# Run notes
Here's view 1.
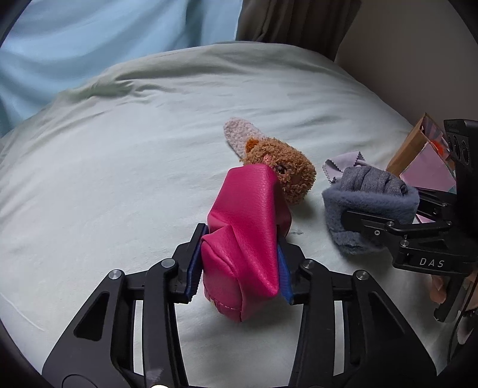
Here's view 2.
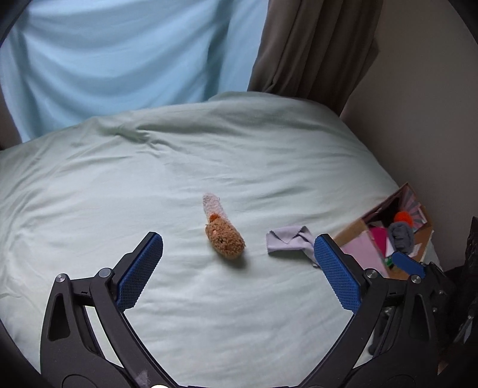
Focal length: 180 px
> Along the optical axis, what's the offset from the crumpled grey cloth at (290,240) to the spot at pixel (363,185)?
approximately 15.0 cm
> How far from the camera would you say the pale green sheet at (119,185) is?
approximately 32.1 cm
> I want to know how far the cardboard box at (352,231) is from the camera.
approximately 27.7 cm
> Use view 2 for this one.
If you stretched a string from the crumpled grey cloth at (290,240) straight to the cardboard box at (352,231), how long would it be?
approximately 11.8 cm
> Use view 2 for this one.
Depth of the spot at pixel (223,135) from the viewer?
approximately 47.3 cm
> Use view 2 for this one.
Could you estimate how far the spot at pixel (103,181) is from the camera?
approximately 31.5 cm
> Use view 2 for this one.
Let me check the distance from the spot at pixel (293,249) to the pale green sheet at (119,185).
approximately 35.6 cm
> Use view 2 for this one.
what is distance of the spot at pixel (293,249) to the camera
approximately 29.3 cm
